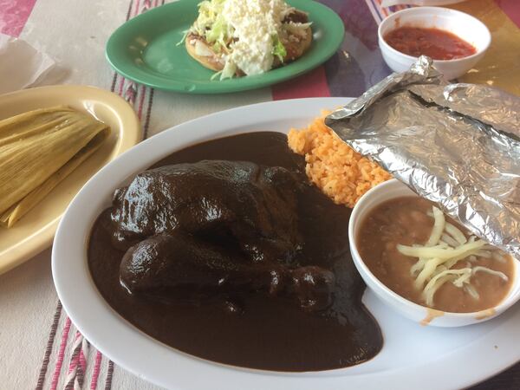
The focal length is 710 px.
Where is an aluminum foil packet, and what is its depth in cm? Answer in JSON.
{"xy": [445, 146], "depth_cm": 50.0}
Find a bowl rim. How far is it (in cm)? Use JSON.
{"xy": [395, 295], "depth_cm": 45.5}
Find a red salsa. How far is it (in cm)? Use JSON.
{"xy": [429, 43], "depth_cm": 66.1}
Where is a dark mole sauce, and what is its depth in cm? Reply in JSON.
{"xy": [260, 311], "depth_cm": 48.0}
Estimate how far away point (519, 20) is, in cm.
74.6
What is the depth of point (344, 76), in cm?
69.3
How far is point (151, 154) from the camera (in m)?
0.573
